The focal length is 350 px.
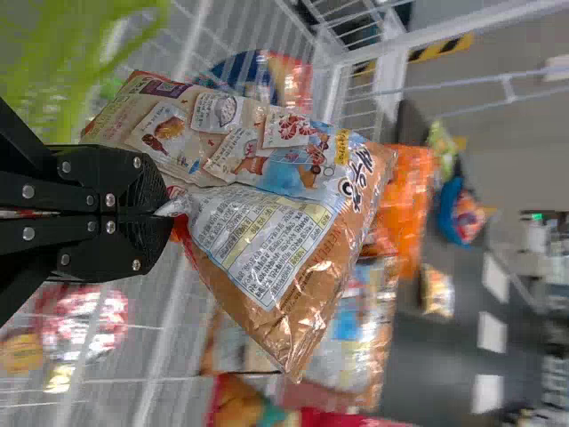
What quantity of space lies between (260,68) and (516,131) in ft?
4.771

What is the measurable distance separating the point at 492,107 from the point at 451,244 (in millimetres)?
664

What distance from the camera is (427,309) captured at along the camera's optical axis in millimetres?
1330

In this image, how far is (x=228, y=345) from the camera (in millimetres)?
366

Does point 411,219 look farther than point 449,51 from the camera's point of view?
No

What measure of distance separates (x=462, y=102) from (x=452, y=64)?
0.936ft

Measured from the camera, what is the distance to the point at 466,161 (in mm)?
1633

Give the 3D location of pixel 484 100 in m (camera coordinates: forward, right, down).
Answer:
(1.662, 0.935, -0.534)

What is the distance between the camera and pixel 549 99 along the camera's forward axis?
145.6cm

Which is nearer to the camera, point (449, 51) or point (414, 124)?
point (414, 124)

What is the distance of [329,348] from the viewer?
0.354m

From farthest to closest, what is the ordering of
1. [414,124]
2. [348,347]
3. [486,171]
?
[486,171]
[414,124]
[348,347]

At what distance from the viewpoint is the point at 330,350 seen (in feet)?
1.164

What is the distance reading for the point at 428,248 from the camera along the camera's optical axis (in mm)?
1432

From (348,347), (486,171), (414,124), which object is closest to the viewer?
(348,347)

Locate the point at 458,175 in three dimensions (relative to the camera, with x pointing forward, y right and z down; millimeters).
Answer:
(1562, 760, -161)

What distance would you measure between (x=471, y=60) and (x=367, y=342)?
6.304ft

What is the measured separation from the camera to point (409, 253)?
1.310 ft

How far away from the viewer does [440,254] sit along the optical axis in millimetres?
1543

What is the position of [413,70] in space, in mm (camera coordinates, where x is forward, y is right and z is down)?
(2030, 730, -822)

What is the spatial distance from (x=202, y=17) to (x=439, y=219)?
1.360 m

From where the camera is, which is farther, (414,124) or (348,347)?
(414,124)

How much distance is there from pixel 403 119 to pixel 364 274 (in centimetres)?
104.4
